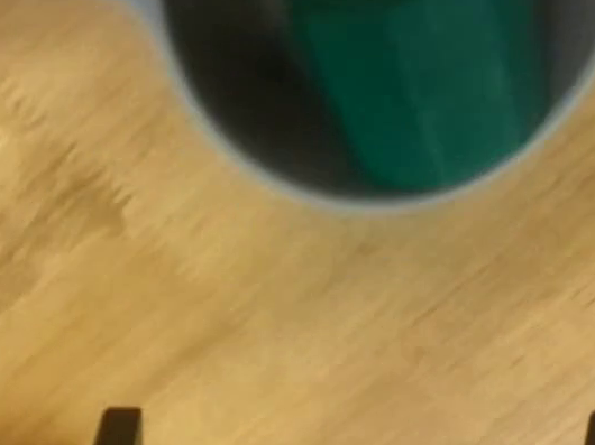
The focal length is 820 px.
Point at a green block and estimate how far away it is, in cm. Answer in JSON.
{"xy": [410, 2], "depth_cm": 13.3}
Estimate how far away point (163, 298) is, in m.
0.23
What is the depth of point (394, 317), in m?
0.24
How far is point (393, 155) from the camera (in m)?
0.16
